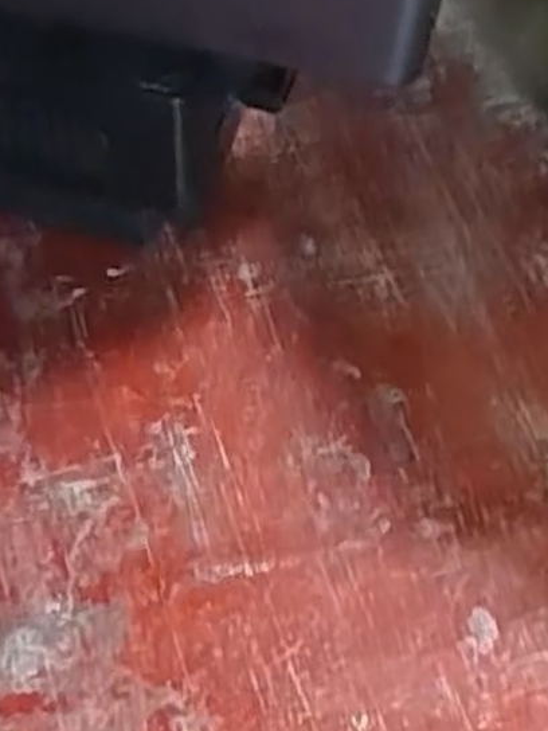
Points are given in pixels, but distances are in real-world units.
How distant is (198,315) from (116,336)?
0.020m

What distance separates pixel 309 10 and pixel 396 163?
77 mm

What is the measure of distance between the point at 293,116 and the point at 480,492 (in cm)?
11.9

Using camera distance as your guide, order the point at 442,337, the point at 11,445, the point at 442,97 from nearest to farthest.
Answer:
the point at 11,445
the point at 442,337
the point at 442,97

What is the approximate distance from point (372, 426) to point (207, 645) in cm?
6.1

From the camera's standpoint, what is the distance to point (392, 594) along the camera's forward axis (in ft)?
0.658

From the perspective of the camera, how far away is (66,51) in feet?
0.695

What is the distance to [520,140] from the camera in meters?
0.281

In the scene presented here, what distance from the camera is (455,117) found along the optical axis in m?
0.281

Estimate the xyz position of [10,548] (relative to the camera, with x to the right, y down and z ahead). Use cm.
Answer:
(-5.2, 3.6, 19.9)

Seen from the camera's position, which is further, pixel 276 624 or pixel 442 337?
pixel 442 337

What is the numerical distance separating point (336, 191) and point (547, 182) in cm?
6.0

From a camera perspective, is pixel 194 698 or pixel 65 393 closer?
pixel 194 698

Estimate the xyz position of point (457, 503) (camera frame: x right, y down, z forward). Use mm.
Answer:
(39, 29, 213)

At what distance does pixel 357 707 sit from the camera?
18.8 cm

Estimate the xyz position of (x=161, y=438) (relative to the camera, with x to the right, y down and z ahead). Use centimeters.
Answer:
(-2.4, 1.6, 21.5)

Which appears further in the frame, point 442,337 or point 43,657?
point 442,337

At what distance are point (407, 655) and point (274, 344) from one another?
7.6 cm

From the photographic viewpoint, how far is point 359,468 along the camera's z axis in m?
0.216

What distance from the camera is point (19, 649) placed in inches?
7.42

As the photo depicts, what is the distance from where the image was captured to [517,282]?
0.249m

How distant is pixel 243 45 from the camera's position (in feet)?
0.676

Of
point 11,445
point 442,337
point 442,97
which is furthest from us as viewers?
point 442,97
